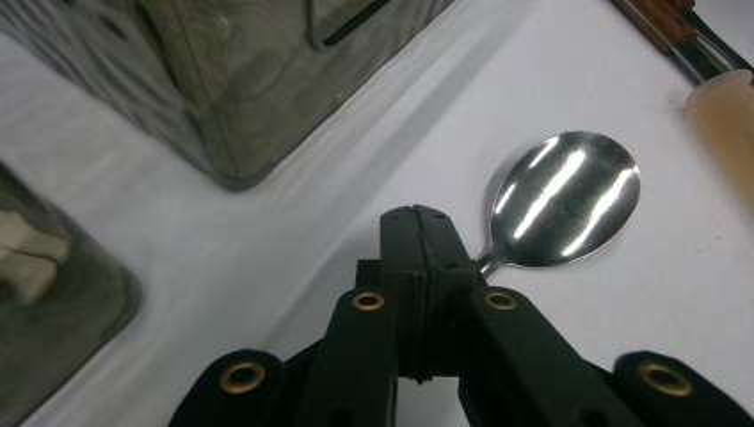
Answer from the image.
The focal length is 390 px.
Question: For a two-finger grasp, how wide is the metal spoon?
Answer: Around 4.3 centimeters, I'd say.

